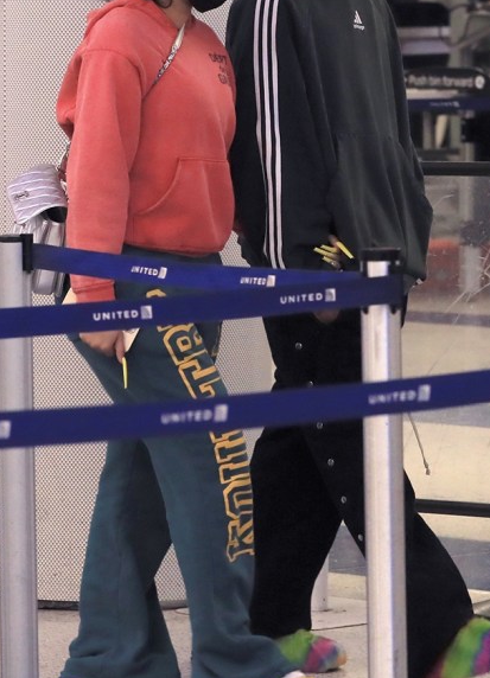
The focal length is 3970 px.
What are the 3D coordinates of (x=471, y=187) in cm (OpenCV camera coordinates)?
(57, -38, 1000)

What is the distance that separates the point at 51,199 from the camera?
7.11 meters

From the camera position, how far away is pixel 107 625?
7454mm

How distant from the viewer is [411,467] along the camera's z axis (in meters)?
11.3

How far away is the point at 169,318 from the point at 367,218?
4.64 ft

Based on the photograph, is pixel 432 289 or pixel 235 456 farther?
pixel 432 289

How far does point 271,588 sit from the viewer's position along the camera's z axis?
7695 millimetres

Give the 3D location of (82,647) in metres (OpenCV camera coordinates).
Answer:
(-0.31, 0.59, 7.59)

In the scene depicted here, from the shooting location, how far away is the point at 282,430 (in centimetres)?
764

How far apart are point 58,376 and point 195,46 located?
175 centimetres

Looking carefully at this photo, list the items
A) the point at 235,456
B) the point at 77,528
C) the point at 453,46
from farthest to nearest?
the point at 453,46
the point at 77,528
the point at 235,456

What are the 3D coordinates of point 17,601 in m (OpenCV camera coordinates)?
(-0.37, 0.43, 6.47)

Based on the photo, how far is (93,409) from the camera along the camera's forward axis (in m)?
4.99

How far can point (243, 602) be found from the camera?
7.16m

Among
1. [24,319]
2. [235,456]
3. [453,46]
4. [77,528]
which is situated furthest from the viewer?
[453,46]

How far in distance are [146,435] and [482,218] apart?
16.6ft

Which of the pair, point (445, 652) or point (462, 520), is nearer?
point (445, 652)

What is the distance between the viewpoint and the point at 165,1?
718 cm

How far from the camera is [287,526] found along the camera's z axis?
769cm

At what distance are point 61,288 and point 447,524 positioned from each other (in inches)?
151

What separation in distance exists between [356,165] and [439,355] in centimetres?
454

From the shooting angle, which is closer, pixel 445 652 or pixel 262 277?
pixel 262 277

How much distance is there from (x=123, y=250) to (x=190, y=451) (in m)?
0.38
